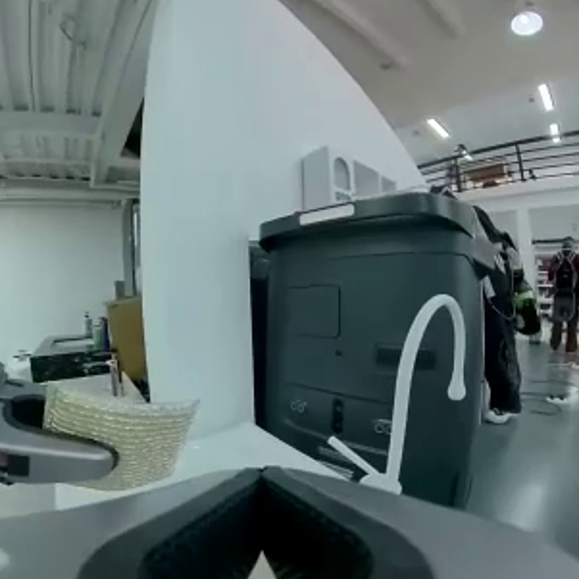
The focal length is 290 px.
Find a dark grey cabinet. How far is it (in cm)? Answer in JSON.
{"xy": [372, 335], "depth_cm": 58.0}
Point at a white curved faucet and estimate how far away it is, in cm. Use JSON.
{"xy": [401, 391], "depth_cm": 29.5}
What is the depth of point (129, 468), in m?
0.204
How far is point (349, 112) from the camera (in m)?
2.148
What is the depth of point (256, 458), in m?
0.577
